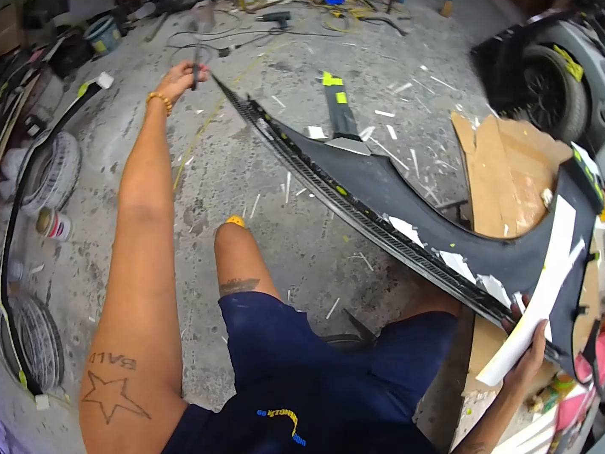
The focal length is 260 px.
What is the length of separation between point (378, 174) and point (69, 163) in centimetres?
156.5

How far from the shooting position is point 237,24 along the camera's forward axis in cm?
147.7

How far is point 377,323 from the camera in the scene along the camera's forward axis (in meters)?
1.009

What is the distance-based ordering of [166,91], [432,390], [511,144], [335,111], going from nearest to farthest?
[166,91]
[335,111]
[511,144]
[432,390]

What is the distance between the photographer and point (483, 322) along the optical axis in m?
0.487

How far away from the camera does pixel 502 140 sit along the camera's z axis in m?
0.613

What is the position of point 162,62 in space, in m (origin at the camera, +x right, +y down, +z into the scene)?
(-0.965, -1.159, 1.368)

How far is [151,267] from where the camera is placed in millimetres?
219

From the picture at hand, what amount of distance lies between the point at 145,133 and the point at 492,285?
0.748 meters

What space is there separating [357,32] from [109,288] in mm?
1967

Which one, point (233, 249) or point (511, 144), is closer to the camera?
point (233, 249)

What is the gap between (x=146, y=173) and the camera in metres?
0.305

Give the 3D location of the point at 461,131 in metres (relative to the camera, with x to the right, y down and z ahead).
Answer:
(0.460, -0.267, 0.608)

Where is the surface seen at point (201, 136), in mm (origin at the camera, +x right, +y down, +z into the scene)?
(-507, -457, 1196)

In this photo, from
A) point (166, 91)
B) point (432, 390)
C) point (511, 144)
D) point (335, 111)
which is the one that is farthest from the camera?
point (432, 390)

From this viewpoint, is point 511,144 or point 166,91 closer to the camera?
point 166,91

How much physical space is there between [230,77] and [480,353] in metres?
1.705

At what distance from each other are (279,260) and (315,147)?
0.601 metres

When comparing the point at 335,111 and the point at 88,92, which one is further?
the point at 88,92

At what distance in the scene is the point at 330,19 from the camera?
1454mm

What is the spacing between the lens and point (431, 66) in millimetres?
1391

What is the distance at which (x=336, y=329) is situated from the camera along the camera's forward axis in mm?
1036

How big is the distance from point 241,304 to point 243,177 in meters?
0.773
